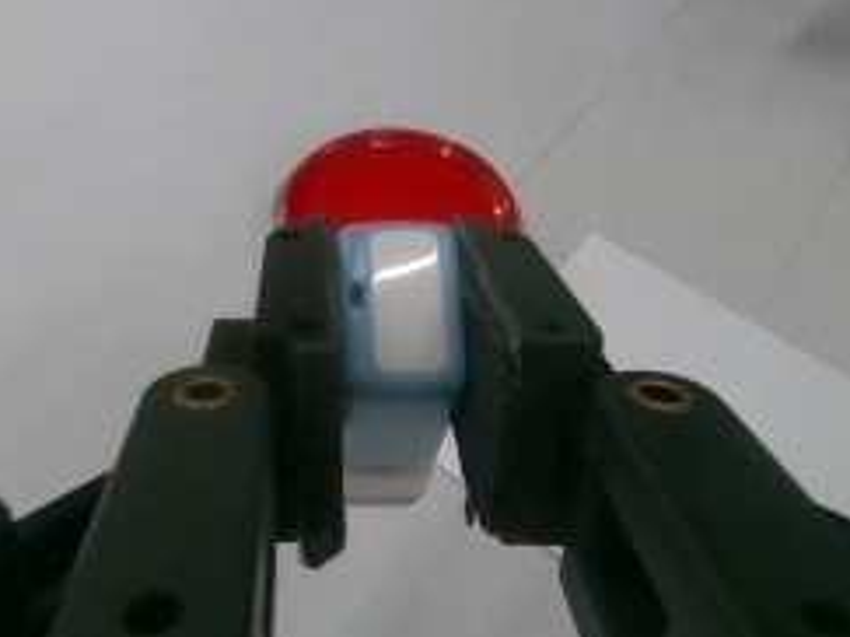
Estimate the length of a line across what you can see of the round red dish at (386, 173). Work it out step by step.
Real size ≈ 6.9 cm
Edge pixels: (292, 176), (502, 180)
Apparent size = sqrt((502 - 292)^2 + (180 - 176)^2) = 210 px
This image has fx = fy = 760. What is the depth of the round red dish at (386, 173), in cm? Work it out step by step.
Distance from the camera = focal length * real size / apparent size = 760 * 6.9 / 210 = 25.0 cm
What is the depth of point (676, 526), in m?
0.061
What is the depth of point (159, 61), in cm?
30.2
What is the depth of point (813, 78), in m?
0.312
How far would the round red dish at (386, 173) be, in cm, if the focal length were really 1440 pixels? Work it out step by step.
Distance from the camera = focal length * real size / apparent size = 1440 * 6.9 / 210 = 47.3 cm
